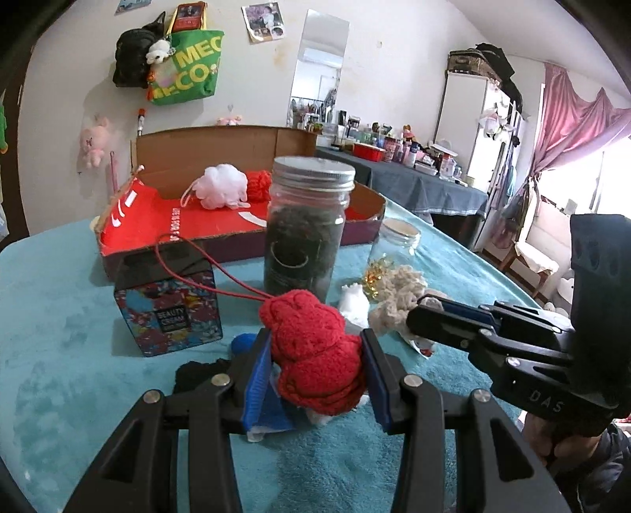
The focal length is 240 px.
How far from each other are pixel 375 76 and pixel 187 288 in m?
1.781

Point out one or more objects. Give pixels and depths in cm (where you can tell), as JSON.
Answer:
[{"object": "red yarn ball", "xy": [258, 183], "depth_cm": 40.4}, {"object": "teal table cloth", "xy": [59, 336]}, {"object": "cardboard box", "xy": [245, 236], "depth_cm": 24.0}, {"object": "patterned tin", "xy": [170, 312], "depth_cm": 13.7}, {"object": "white mesh puff", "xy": [221, 187]}]

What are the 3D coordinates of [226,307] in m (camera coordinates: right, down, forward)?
(-0.080, 0.030, 0.205)

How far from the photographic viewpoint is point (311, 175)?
0.136 m

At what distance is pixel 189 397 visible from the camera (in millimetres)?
70

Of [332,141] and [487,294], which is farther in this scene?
[332,141]

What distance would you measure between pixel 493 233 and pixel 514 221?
461 mm

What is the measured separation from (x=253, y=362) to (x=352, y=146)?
1.343 metres

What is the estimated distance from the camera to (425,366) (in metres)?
0.179

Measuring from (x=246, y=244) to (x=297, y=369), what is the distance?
0.182m

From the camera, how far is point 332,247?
175 millimetres

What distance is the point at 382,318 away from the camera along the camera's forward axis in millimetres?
152

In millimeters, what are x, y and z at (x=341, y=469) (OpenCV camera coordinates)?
(15, 114, 107)

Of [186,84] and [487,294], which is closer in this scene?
[487,294]

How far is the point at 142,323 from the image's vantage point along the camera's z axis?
12.8 centimetres

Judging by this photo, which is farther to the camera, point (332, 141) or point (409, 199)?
point (332, 141)

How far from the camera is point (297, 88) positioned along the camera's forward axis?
1086mm

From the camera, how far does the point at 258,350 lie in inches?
3.83
